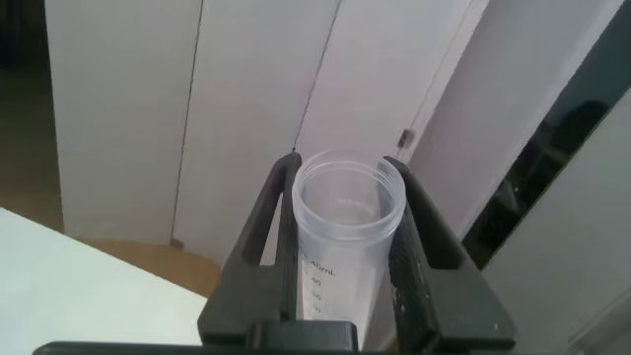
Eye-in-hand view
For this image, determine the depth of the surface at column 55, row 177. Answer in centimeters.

158.1 centimeters

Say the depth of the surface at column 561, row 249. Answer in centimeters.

114.4 centimeters

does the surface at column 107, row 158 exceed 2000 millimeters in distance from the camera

Nope

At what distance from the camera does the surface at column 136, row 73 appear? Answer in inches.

39.6 inches

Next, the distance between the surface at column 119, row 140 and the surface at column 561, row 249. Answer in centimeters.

162.2 centimeters

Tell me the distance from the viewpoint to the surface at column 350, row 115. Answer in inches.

33.2 inches

